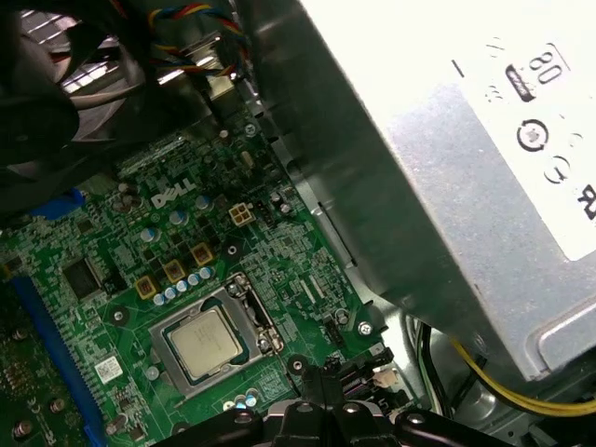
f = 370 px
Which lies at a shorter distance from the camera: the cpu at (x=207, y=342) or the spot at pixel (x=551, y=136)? spot at pixel (x=551, y=136)
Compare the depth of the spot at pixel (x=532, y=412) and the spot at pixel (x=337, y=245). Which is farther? spot at pixel (x=337, y=245)
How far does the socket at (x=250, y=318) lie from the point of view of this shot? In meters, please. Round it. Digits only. 0.21
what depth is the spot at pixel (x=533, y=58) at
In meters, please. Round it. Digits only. 0.07
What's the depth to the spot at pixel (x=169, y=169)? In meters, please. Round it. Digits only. 0.22
